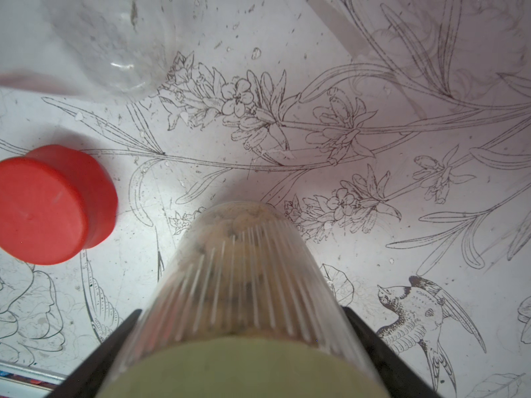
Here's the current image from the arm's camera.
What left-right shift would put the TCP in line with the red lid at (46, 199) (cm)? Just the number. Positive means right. -11.5
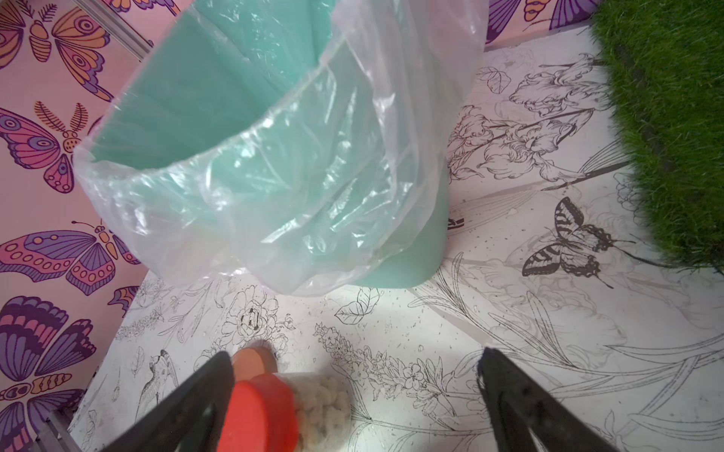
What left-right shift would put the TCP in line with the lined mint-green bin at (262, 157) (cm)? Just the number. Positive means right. -3.2
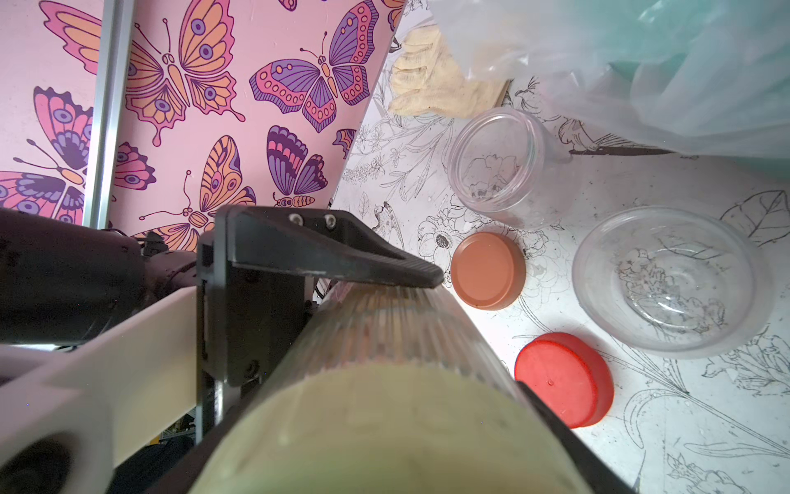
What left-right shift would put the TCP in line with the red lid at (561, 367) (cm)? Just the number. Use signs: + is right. +14.3
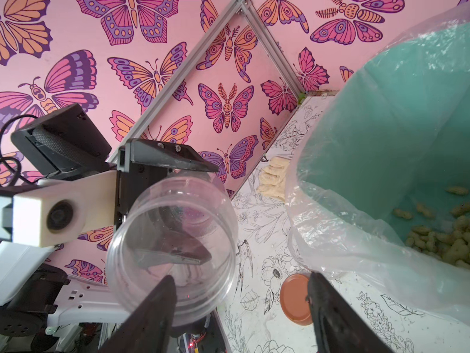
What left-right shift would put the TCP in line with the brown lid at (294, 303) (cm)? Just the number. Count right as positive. +10.3
